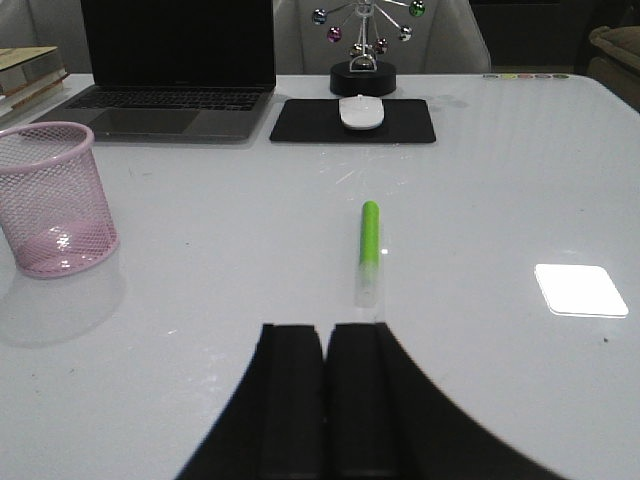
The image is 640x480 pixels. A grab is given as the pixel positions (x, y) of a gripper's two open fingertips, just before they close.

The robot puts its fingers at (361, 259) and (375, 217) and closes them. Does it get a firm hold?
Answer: No

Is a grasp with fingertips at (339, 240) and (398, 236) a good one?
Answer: Yes

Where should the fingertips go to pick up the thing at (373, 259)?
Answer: [[348, 237], [390, 238]]

